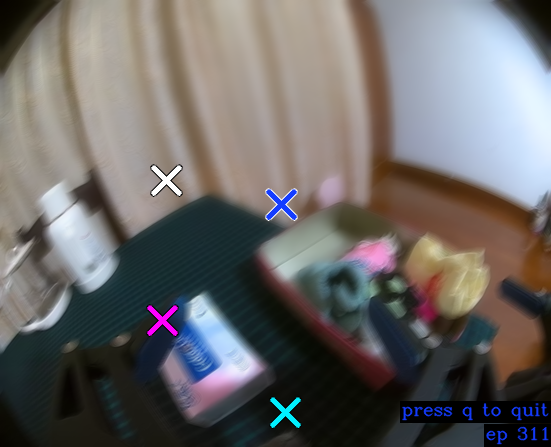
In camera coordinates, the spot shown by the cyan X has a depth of 15 centimeters.
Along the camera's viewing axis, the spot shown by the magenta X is 8 centimeters out.
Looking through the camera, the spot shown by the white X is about 64 centimeters away.
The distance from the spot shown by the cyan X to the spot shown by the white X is 71 centimeters.
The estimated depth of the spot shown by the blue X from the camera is 92 centimeters.
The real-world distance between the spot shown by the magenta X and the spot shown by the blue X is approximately 86 centimeters.
